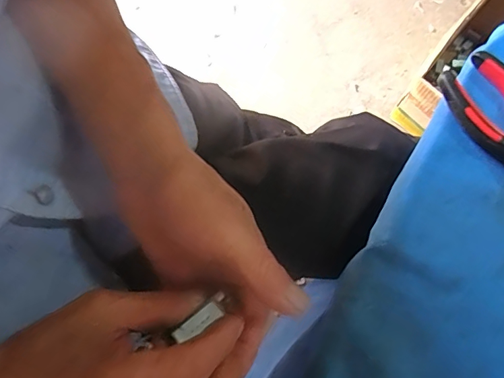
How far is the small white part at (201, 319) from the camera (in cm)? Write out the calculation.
Edge pixels: (174, 342), (221, 305)
Actual size ≈ 3.7 cm
Apparent size = √((221 - 174)² + (342 - 305)²) = 60 px
Focal length ≈ 440 px
Depth = focal length × actual size / apparent size = 440 × 3.7 / 60 = 27.1 cm
